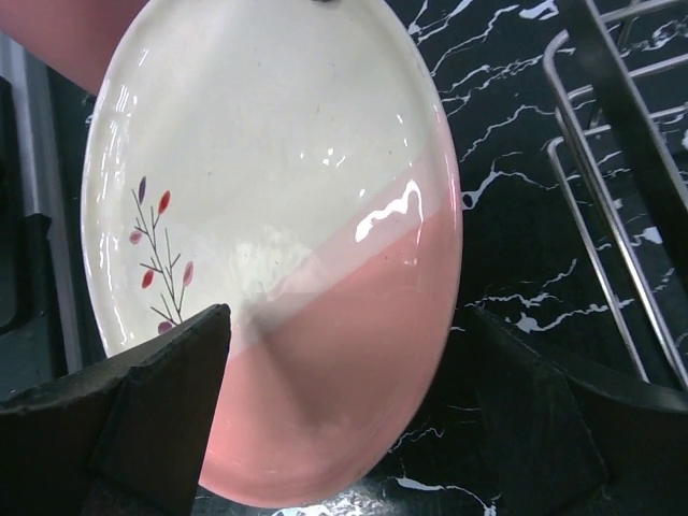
What's the distance to the spot at (570, 263) from the camera position?
It's roughly 7.5 inches from the lens.
Which has the larger depth value, the spot at (639, 474) or the spot at (498, 37)?
The spot at (498, 37), it's more distant.
Can you tell if the spot at (447, 284) is more than 9.5 inches away from the camera?
Nope.
Let me know the depth of the spot at (263, 105).
6.0 inches, roughly.
